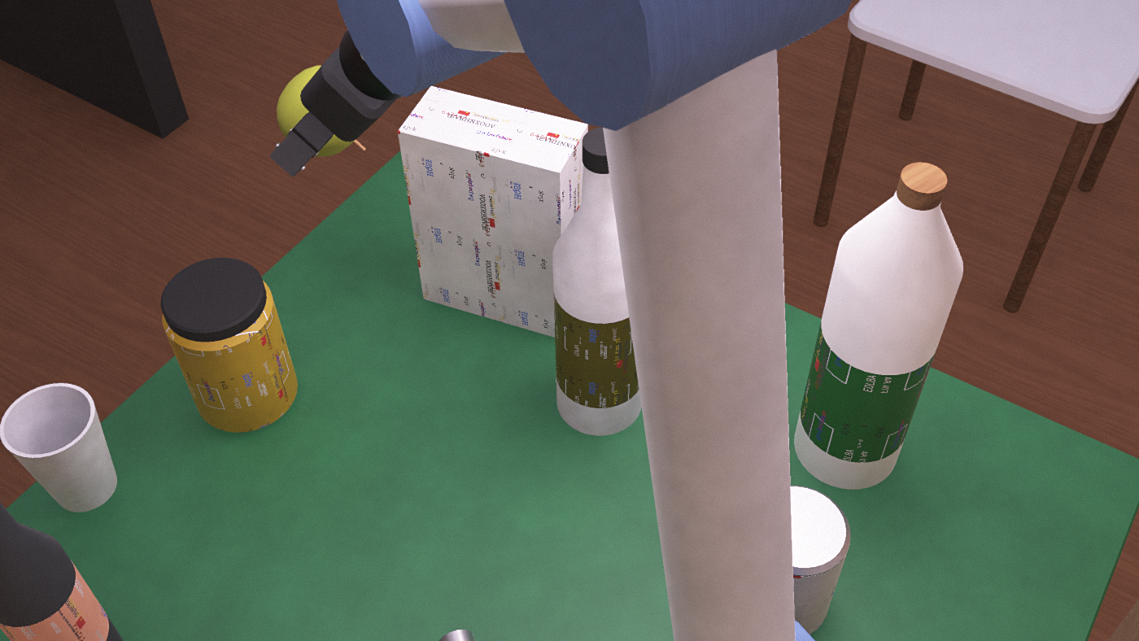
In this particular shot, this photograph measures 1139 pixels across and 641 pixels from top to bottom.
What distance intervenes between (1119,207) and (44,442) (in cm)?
201.0

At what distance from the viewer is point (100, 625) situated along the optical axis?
85.5 centimetres

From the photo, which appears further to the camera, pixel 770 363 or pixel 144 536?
pixel 144 536

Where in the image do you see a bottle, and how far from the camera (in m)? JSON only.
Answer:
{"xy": [879, 333], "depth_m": 0.842}

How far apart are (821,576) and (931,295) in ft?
0.687

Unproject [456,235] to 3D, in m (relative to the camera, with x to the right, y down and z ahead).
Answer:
(-0.100, -0.075, 1.046)

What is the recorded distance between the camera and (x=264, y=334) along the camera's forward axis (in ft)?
3.170

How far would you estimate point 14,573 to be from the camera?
76.3 centimetres

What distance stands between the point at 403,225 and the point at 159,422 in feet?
1.022

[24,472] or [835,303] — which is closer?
[835,303]

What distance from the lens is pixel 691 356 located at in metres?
0.507

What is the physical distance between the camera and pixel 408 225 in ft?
3.938

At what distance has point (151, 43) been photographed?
7.548 feet

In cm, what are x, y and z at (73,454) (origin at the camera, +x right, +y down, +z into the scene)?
(-38.5, 10.4, 91.9)

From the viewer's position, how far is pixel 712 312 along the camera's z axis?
1.607ft

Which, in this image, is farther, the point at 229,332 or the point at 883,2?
the point at 883,2

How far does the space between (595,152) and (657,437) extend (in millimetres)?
314

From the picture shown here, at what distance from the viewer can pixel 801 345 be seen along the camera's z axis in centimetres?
109.3
